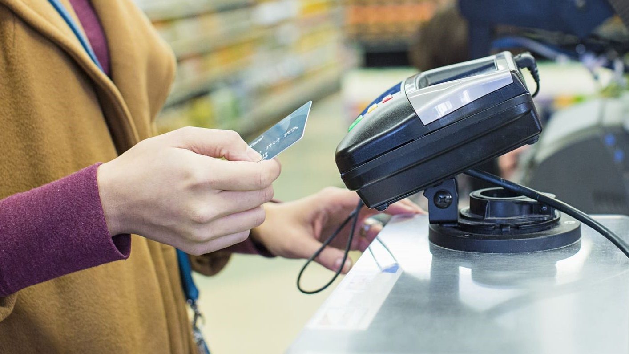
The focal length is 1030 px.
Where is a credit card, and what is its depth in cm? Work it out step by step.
Location: (282, 133)
Endpoints: (260, 153), (312, 104)
Span in pixels = √((312 − 260)² + (153 − 104)²) = 71 px
Actual span ≈ 5.5 cm
Depth = focal length × actual span ÷ span in pixels = 1030 × 5.5 ÷ 71 = 79.8 cm
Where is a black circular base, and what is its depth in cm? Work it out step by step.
Location: (507, 240)
Endpoints: (431, 241), (580, 236)
Span in pixels = √((580 − 431)² + (241 − 236)²) = 149 px
Actual span ≈ 11.9 cm
Depth = focal length × actual span ÷ span in pixels = 1030 × 11.9 ÷ 149 = 82.3 cm
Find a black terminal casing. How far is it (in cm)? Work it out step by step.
Location: (441, 140)
Endpoints: (341, 176), (526, 87)
Span in pixels = √((526 − 341)² + (176 − 87)²) = 205 px
Actual span ≈ 15.9 cm
Depth = focal length × actual span ÷ span in pixels = 1030 × 15.9 ÷ 205 = 79.9 cm
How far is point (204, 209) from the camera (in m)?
0.776
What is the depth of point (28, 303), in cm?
87.7
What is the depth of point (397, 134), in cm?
79.4
